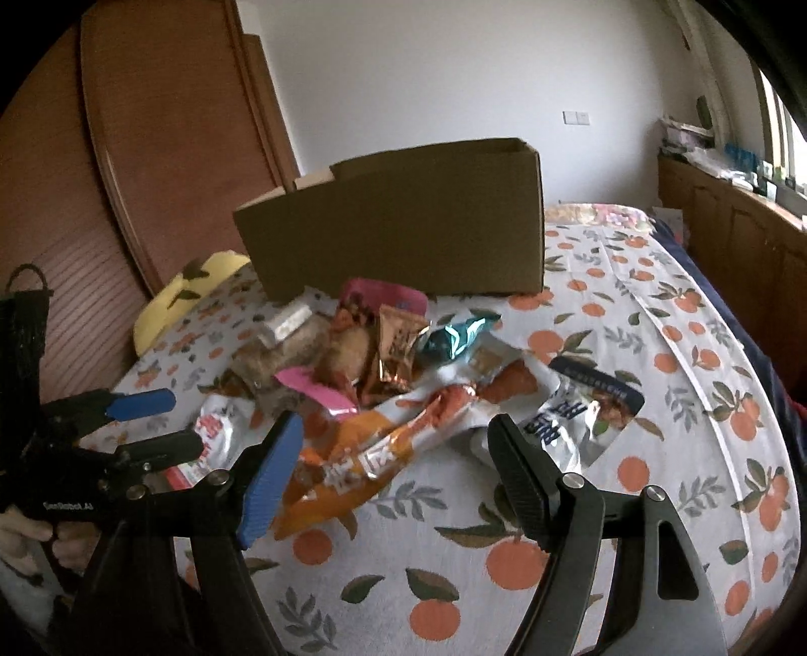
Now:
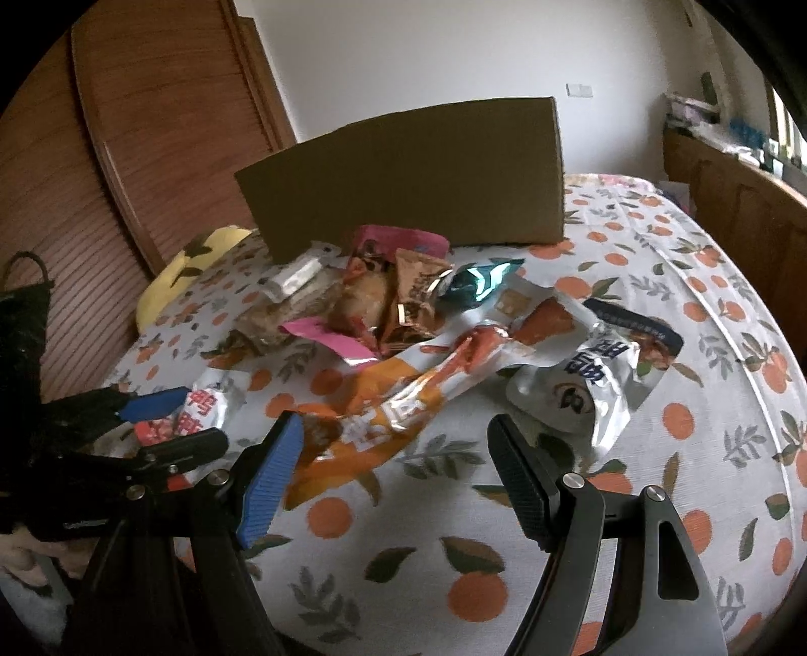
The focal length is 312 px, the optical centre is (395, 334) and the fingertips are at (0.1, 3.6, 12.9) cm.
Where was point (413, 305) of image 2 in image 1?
[392, 361]
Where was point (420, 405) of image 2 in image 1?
[392, 457]
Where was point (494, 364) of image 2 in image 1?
[459, 422]
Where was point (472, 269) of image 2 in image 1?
[449, 327]
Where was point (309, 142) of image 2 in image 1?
[305, 189]
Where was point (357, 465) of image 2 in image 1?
[336, 506]
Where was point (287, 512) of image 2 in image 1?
[276, 542]
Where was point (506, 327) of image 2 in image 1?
[475, 385]
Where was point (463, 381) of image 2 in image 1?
[432, 436]
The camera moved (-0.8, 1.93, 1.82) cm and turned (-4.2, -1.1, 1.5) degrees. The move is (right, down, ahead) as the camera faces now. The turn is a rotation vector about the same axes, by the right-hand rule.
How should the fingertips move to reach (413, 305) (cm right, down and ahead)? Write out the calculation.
Match in image 1: (392, 361)
Lens distortion: small
Corrected for the turn = (392, 361) rotated by (4.2, 1.1, -1.5) degrees = (398, 338)
Parallax in y = 338 - 305 = 33 px
Pixels from centre = 338 - 334 = 4 px
Depth = (focal length * move down - pixels from centre * move ahead) / parallax = (312 * 1.93 - 4 * 1.82) / 33 = (602.16 - 7.28) / 33 = 594.88 / 33 = 18.0 cm
Right of the camera = (x - centre x) * depth / focal length = (413 - 395) * 18.0 / 312 = 1.0 cm
Down from the camera = (y - centre y) * depth / focal length = (305 - 334) * 18.0 / 312 = -1.7 cm
From the fingertips = (right, down, depth) - fingertips = (1.0, -1.7, 18.0) - (0.1, 3.6, 12.9) = (0.9, -5.3, 5.1) cm
Would closing now pinch that exact spot? no
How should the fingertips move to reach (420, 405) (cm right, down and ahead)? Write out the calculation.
Match in image 1: (392, 457)
Lens distortion: too large to triangulate
Estimated depth ~ 13.1 cm
Right of the camera = (x - centre x) * depth / focal length = (420 - 395) * 13.1 / 312 = 1.0 cm
Down from the camera = (y - centre y) * depth / focal length = (405 - 334) * 13.1 / 312 = 3.0 cm
From the fingertips = (right, down, depth) - fingertips = (1.0, 3.0, 13.1) - (0.1, 3.6, 12.9) = (0.9, -0.6, 0.2) cm
Would closing now pinch that exact spot? yes
